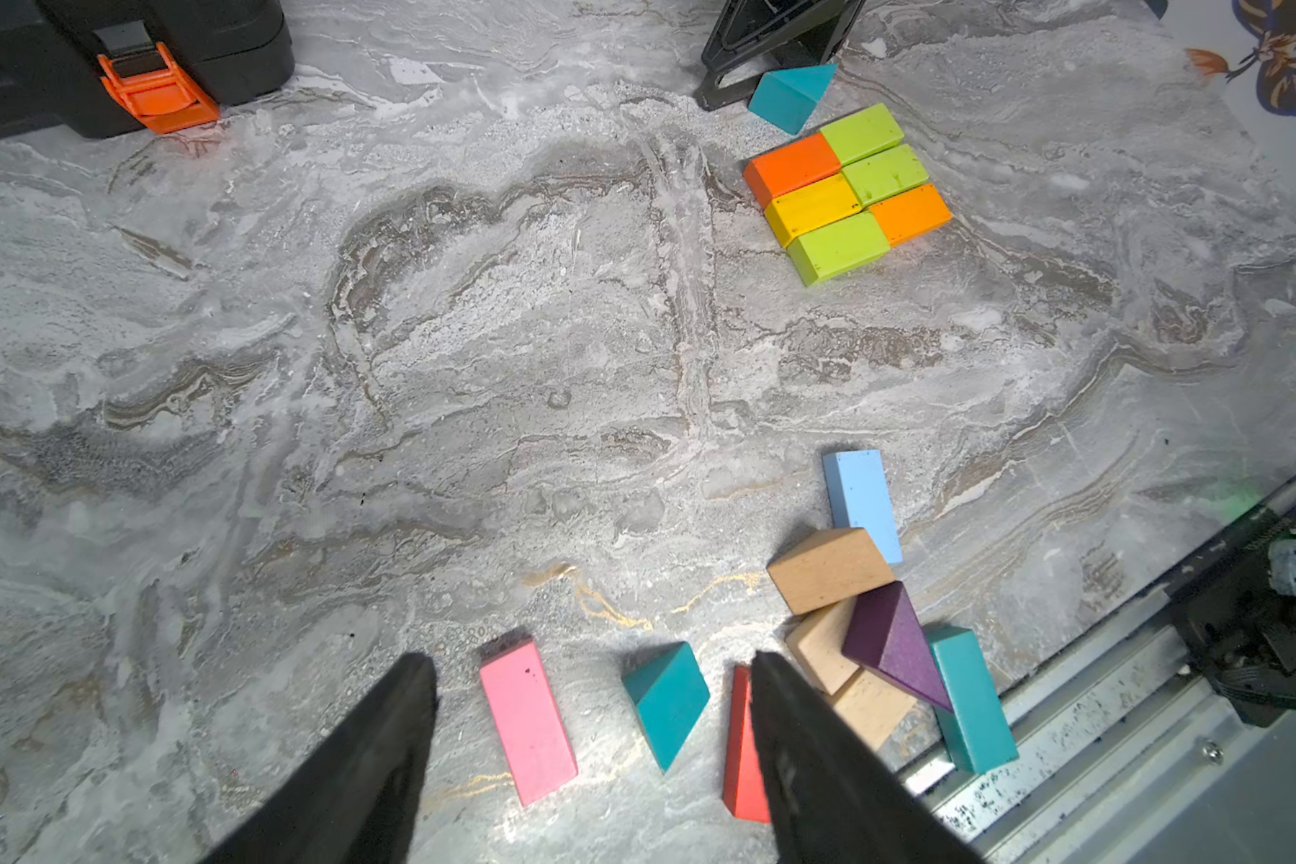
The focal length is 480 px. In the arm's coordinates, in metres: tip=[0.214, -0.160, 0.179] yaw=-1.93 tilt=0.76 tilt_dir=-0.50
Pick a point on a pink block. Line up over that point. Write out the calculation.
Pink block: at (528, 721)
Where the gripper would land: (553, 604)
Offset right in the picture: about -0.012 m
Offset up in the picture: about -0.048 m
Picture right, in the arm's axes = (cos(yaw), sin(yaw)) = (cos(-1.93), sin(-1.93)) = (-0.352, -0.936)
Picture up, in the arm's axes = (-sin(yaw), cos(yaw)) = (0.936, -0.352)
Move = offset right * picture right + offset up * picture up = -0.012 * (-0.352, -0.936) + (-0.048) * (0.936, -0.352) = (-0.041, 0.028) m
Goal = tip + move = (0.214, -0.160) + (-0.041, 0.028) = (0.173, -0.132) m
Length of the move = sqrt((-0.041)^2 + 0.028^2) = 0.050 m
Lined up before the move (within 0.02 m)? 0.050 >= 0.02, so no
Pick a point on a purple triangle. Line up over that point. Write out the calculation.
Purple triangle: at (886, 644)
Where the gripper would land: (553, 604)
Offset right in the picture: about 0.157 m
Offset up in the picture: about -0.016 m
Picture right, in the arm's axes = (cos(yaw), sin(yaw)) = (cos(-1.93), sin(-1.93)) = (-0.352, -0.936)
Picture up, in the arm's axes = (-sin(yaw), cos(yaw)) = (0.936, -0.352)
Move = offset right * picture right + offset up * picture up = 0.157 * (-0.352, -0.936) + (-0.016) * (0.936, -0.352) = (-0.070, -0.141) m
Goal = tip + move = (0.214, -0.160) + (-0.070, -0.141) = (0.144, -0.301) m
Length of the move = sqrt((-0.070)^2 + (-0.141)^2) = 0.157 m
Lined up before the move (within 0.02 m)? 0.157 >= 0.02, so no
